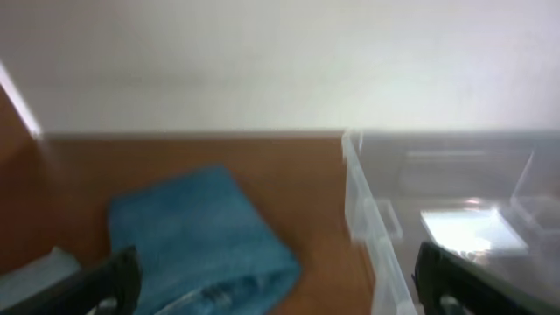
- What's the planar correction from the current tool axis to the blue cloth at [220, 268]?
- left by 0.066 metres; down by 0.173 metres
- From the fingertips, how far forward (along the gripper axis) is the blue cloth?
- 0.156 metres
